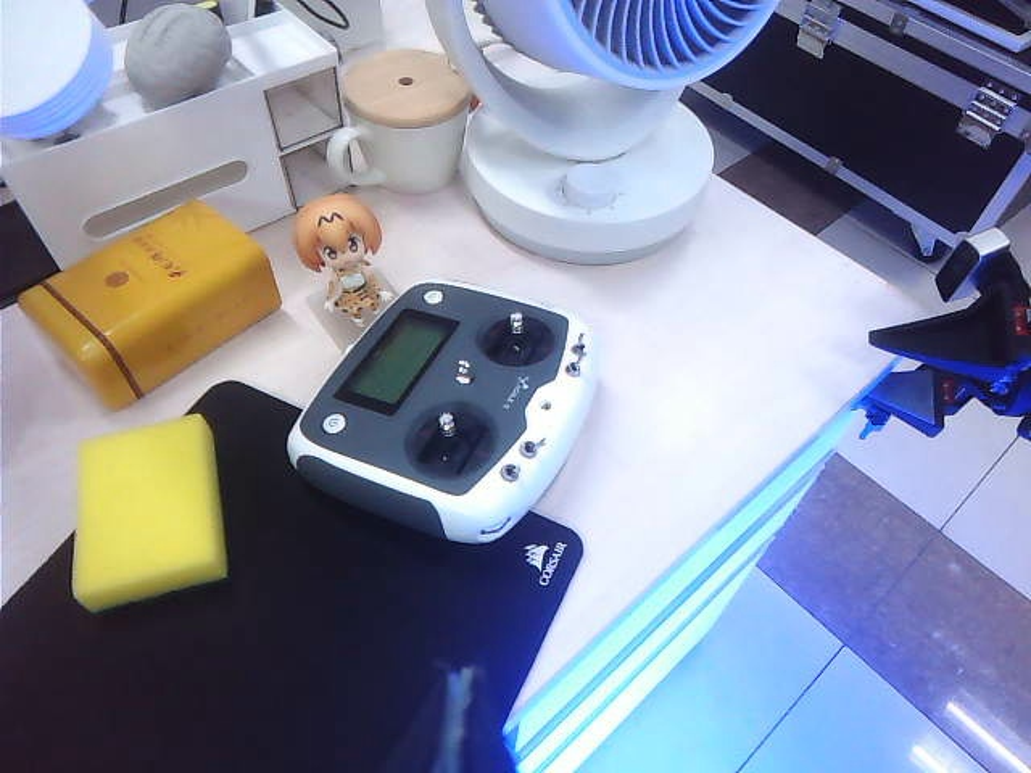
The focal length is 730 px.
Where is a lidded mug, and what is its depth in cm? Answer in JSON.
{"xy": [403, 121], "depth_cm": 56.7}
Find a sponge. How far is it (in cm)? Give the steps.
Pixel: (147, 509)
Edge pixels: (131, 429), (154, 598)
Size in pixels = sqrt((154 - 131)^2 + (598 - 429)^2) = 171 px
Actual size: about 10.2 cm
Depth = focal length * actual size / size in pixels = 730 * 10.2 / 171 = 43.5 cm
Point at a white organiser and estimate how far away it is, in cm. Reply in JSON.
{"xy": [144, 144], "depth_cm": 48.8}
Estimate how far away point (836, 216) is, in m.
1.864
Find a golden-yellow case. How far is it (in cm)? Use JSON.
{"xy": [153, 300], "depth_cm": 46.4}
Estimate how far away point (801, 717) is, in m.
1.124
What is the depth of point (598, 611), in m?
0.417
